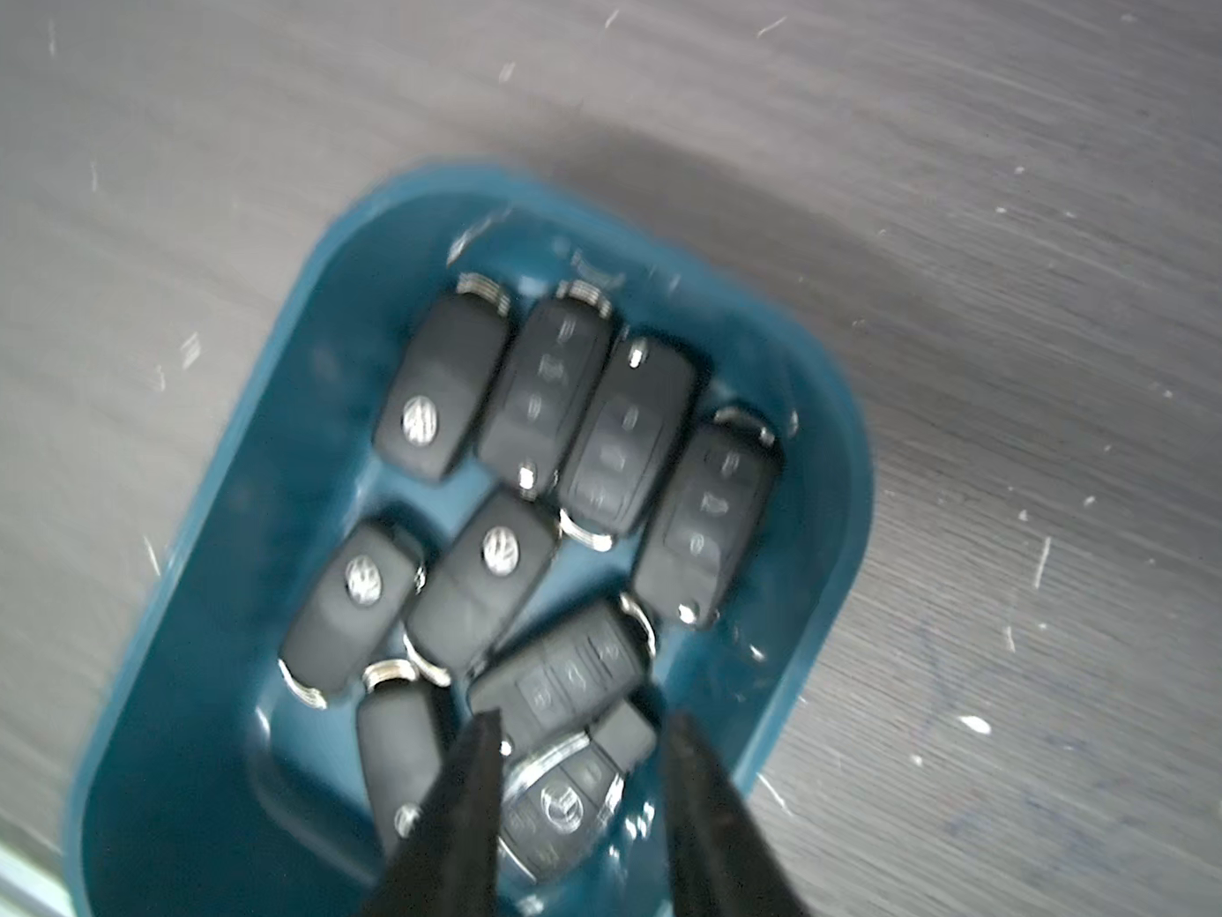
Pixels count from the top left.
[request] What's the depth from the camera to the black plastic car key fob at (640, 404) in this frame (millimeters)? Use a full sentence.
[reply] The black plastic car key fob at (640, 404) sits 191 mm from the camera.
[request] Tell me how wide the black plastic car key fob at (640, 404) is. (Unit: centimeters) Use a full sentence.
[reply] The width across the black plastic car key fob at (640, 404) works out to 3.0 cm.
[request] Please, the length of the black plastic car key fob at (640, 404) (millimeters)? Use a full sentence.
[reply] In the real world, the longest dimension of the black plastic car key fob at (640, 404) is about 70 mm.
